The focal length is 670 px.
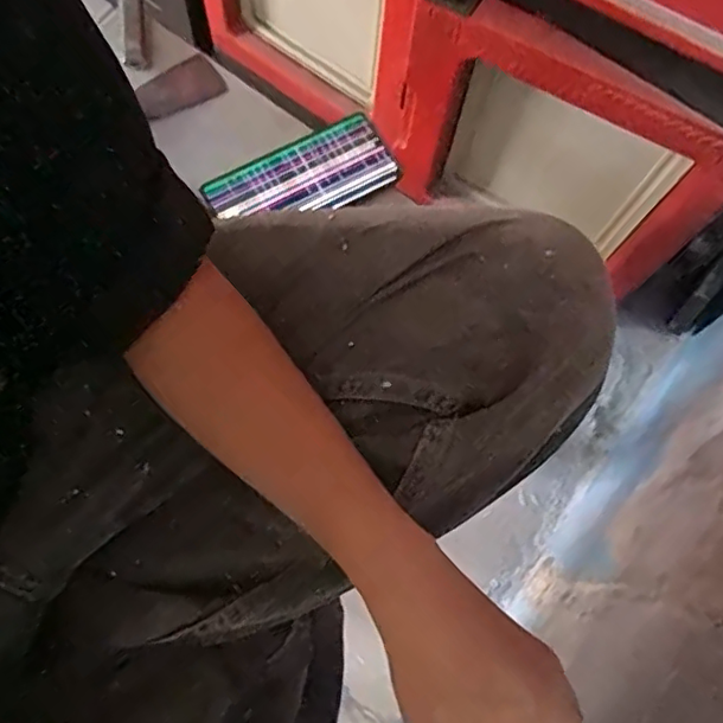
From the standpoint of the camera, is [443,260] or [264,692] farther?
[264,692]

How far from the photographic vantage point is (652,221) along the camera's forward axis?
2.339 feet

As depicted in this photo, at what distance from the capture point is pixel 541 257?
1.097 ft

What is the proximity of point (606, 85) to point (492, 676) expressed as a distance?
52.4 centimetres

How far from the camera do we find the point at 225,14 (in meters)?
0.892

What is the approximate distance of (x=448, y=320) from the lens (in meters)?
0.332

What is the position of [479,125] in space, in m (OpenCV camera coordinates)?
(0.125, -0.251, 0.716)

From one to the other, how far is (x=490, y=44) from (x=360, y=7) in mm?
259

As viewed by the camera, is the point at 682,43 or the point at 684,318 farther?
the point at 684,318

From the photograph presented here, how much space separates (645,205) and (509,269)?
44.4 centimetres

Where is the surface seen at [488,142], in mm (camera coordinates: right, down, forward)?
(137, -235, 723)

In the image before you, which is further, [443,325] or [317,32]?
[317,32]

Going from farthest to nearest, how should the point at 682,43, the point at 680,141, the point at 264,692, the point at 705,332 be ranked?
the point at 705,332
the point at 680,141
the point at 682,43
the point at 264,692

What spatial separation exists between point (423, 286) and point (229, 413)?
0.378 ft

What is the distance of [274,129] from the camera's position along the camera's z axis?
64.1cm

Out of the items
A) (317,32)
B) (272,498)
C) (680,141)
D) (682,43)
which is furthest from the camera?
(317,32)

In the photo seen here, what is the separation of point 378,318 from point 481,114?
444mm

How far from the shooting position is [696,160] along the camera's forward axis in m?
0.614

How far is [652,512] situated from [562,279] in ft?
1.121

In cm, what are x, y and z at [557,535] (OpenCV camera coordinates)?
(25.5, 22.5, 87.5)

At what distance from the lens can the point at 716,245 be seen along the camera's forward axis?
729 mm

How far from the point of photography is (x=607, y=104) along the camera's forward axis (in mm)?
610

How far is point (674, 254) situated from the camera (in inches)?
30.04
